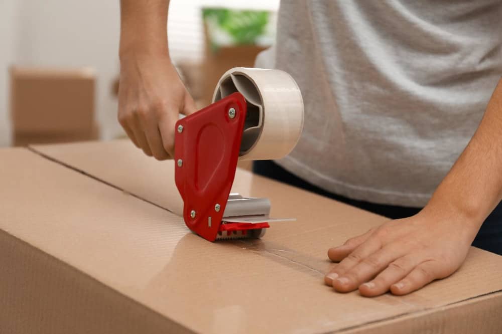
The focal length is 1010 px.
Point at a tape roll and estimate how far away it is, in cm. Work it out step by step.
Pixel: (265, 110)
Edges: (249, 68), (283, 156)
Span in pixels = √((283 − 249)² + (156 − 68)²) = 94 px
Physical span ≈ 10.3 cm
Distance = focal length × physical span / span in pixels = 1010 × 10.3 / 94 = 110.7 cm
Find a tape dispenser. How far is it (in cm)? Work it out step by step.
Pixel: (231, 140)
Edges: (200, 234), (269, 69)
Span in pixels = √((269 − 200)² + (234 − 69)²) = 179 px
Physical span ≈ 20.0 cm
Distance = focal length × physical span / span in pixels = 1010 × 20.0 / 179 = 112.8 cm
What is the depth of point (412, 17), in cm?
128.3
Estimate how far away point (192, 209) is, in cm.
115.7
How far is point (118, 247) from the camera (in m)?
1.06
